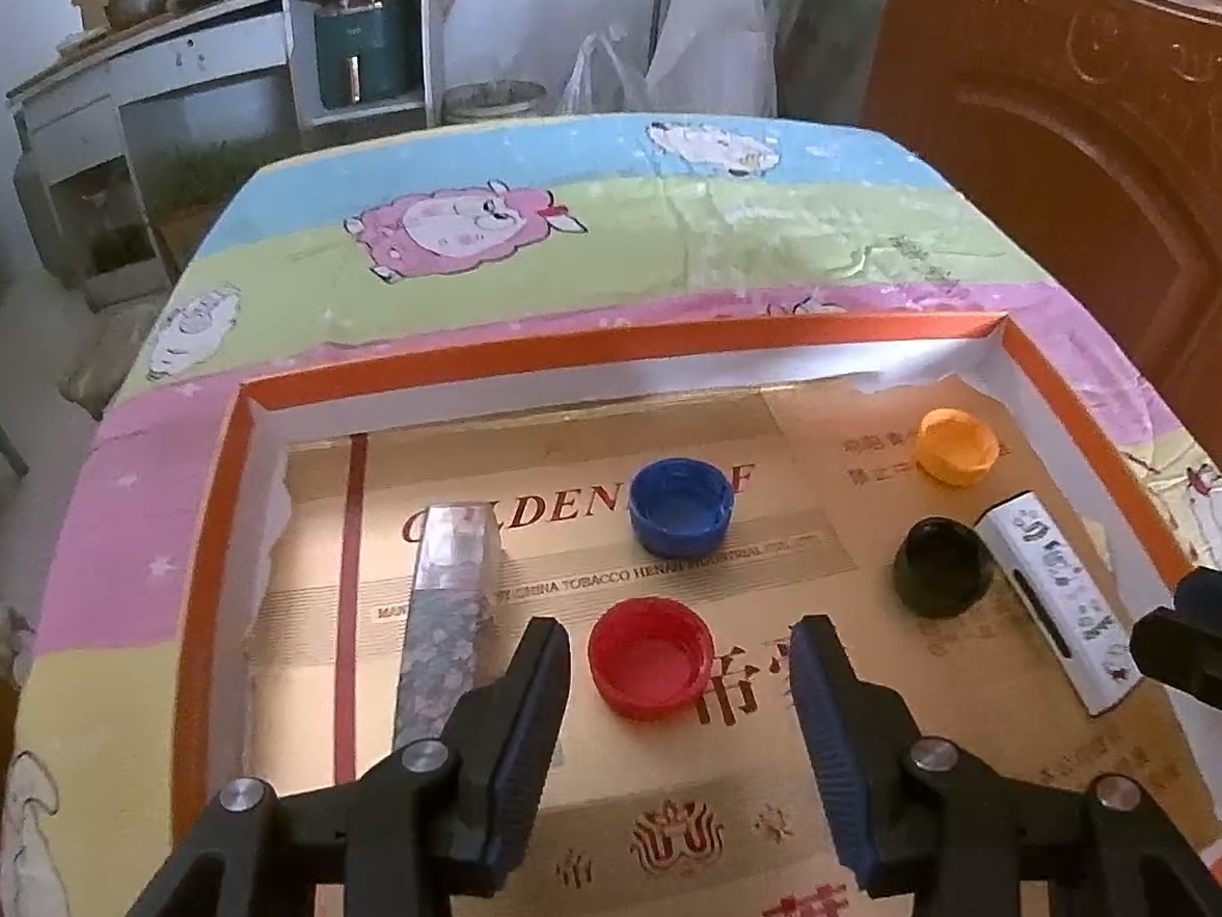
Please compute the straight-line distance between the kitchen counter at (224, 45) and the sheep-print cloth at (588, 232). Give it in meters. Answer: 1.392 meters
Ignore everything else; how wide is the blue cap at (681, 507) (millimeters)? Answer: 30 millimeters
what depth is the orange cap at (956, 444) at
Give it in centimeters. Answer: 21.5 centimeters
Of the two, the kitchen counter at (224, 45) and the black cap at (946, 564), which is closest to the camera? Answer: The black cap
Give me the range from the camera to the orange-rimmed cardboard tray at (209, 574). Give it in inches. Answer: 5.4 inches
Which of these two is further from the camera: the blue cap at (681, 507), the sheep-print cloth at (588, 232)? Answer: The sheep-print cloth
